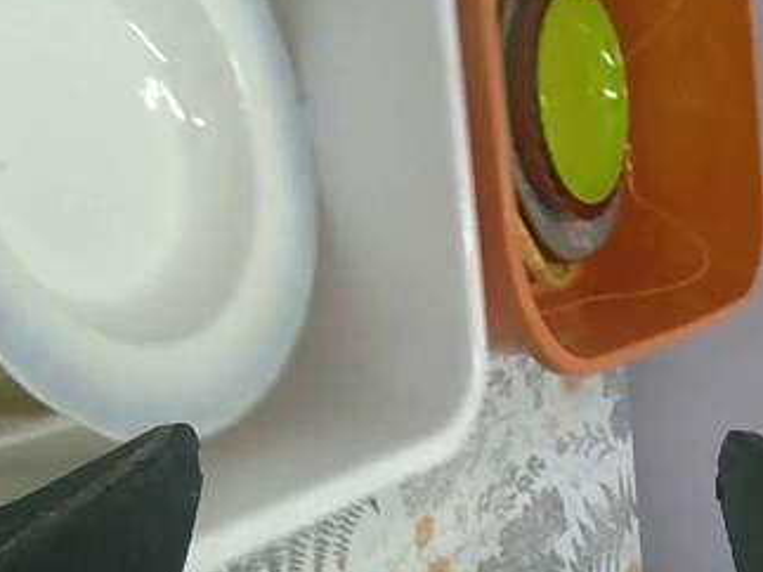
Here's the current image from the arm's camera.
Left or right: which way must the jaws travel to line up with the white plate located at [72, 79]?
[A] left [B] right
[A] left
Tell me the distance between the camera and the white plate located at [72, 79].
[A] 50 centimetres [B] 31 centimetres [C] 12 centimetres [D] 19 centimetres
[B] 31 centimetres
